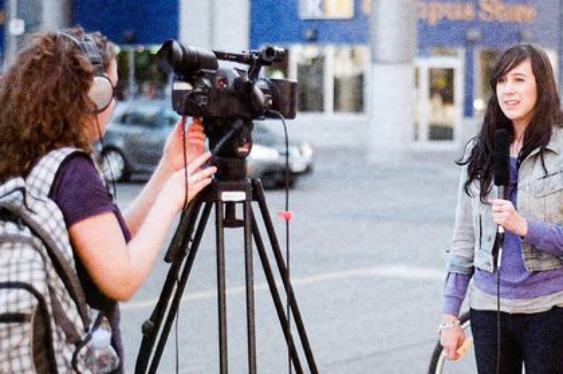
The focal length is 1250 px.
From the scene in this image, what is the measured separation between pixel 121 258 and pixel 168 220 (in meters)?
0.21

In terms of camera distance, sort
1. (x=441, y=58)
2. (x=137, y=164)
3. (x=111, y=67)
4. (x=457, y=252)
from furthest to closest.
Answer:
(x=441, y=58), (x=137, y=164), (x=457, y=252), (x=111, y=67)

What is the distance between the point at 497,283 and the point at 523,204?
291 millimetres

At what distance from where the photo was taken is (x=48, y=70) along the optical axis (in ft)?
10.4

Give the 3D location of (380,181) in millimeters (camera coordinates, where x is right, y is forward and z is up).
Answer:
(1881, 23826, 102)

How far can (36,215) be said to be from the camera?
3.01 m

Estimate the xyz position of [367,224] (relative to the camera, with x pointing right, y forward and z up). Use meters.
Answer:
(1.13, 16.26, -0.49)

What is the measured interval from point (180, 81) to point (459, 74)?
104 ft

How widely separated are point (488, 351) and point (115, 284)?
1.68m

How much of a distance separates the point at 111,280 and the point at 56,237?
19 centimetres

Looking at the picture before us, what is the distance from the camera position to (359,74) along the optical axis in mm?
34841

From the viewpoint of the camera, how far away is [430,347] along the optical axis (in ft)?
28.4

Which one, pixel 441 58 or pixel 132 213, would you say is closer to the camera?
pixel 132 213

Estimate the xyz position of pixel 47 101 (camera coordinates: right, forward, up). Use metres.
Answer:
(-0.58, 3.15, 0.21)

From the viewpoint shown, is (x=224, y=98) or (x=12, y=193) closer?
(x=12, y=193)

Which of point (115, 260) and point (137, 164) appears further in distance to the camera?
point (137, 164)

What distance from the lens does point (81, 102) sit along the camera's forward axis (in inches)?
126

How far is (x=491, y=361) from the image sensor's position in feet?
14.2

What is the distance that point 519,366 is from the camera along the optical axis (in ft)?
14.3

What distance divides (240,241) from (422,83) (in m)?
20.5

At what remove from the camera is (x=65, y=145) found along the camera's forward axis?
3180 millimetres

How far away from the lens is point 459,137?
34611 millimetres

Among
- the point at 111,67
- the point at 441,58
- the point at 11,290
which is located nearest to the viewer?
the point at 11,290
